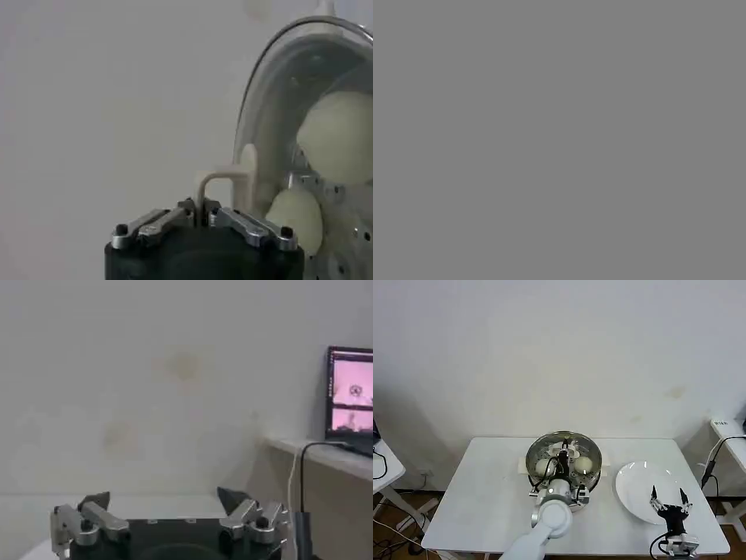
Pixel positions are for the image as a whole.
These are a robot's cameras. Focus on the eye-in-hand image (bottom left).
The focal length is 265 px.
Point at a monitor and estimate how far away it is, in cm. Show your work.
Pixel: (368, 394)
Edge pixels: (367, 437), (368, 349)
Size in pixels = √((368 - 367)² + (437 - 349)²) = 88 px
Real size ≈ 22.8 cm
Distance from the camera = focal length · real size / size in pixels = 265 · 22.8 / 88 = 68.7 cm
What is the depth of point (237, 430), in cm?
66.6
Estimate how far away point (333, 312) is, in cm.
65.7
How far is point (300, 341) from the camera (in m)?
0.656
